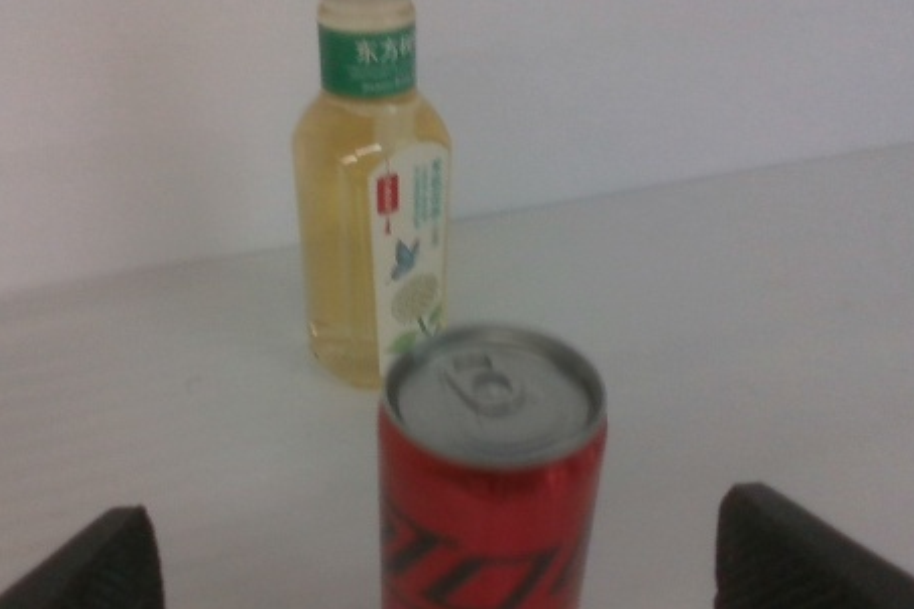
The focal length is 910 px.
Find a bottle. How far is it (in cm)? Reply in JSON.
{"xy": [372, 144], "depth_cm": 38.5}
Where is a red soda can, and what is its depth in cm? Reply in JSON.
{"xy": [493, 426], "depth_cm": 21.7}
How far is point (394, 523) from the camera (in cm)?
23.1
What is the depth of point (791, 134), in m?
0.650
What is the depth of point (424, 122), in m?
0.396
